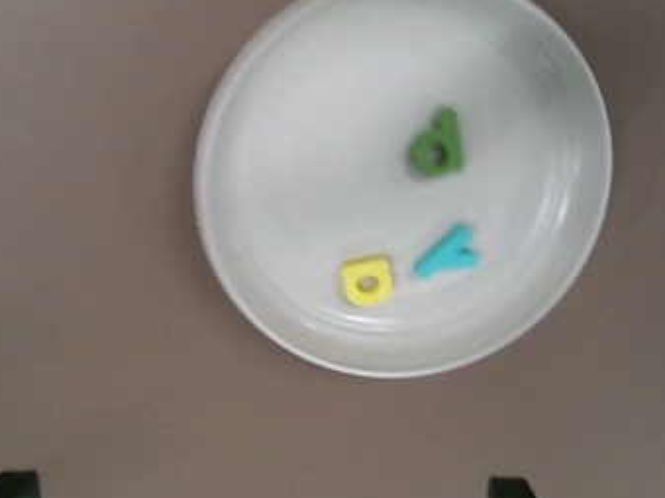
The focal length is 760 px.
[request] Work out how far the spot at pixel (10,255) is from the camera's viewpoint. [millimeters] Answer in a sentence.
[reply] The camera sees the spot at pixel (10,255) at a depth of 371 millimeters.
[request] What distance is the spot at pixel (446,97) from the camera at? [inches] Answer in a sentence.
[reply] Relative to the camera, the spot at pixel (446,97) sits at a depth of 14.3 inches.
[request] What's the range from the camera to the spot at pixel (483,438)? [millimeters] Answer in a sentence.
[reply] The range from the camera to the spot at pixel (483,438) is 444 millimeters.
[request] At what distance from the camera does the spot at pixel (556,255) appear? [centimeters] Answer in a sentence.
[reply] In this image, the depth of the spot at pixel (556,255) is roughly 38.9 centimeters.
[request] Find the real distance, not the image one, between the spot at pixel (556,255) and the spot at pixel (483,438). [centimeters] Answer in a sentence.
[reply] The actual distance between the spot at pixel (556,255) and the spot at pixel (483,438) is close to 12.2 centimeters.
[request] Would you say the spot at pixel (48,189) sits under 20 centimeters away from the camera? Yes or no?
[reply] No
